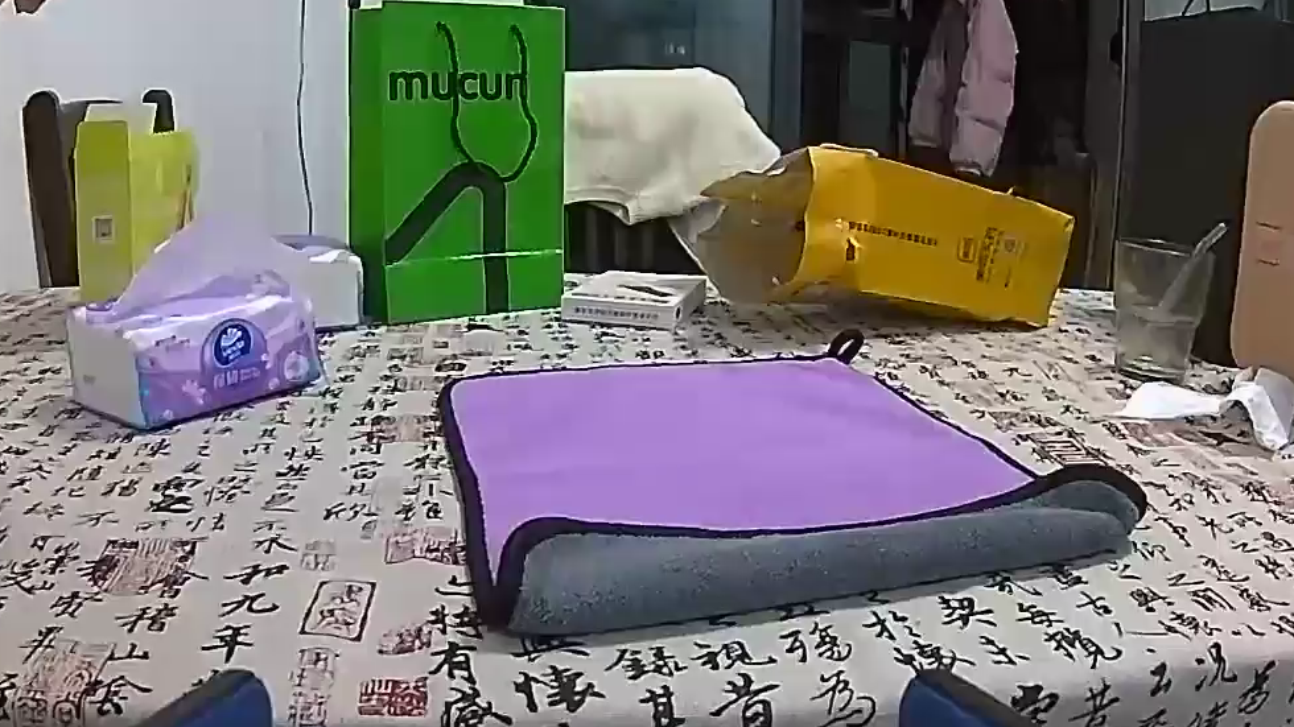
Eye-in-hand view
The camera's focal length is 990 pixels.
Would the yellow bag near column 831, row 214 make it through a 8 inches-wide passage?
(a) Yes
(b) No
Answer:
a
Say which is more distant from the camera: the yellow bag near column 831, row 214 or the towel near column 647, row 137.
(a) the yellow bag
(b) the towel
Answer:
b
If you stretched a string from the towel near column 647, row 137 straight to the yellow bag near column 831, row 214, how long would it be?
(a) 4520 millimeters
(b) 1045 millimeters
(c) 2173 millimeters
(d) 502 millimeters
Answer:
b
